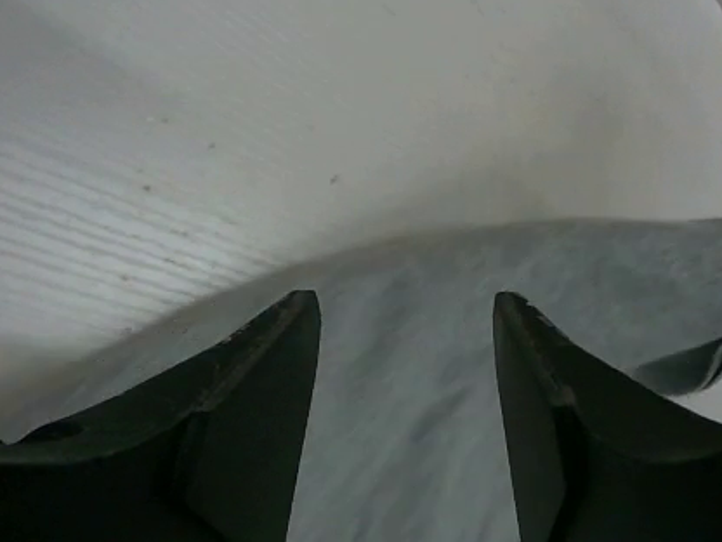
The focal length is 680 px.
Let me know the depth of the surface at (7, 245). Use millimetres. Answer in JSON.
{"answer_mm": 197}
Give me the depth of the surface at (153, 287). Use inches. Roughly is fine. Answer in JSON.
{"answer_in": 9}
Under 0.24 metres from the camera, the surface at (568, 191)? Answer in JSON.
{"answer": false}
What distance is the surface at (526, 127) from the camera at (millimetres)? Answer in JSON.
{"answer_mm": 369}
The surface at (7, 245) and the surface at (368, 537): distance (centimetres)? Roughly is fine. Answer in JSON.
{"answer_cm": 17}
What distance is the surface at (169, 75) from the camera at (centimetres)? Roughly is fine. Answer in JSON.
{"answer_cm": 23}
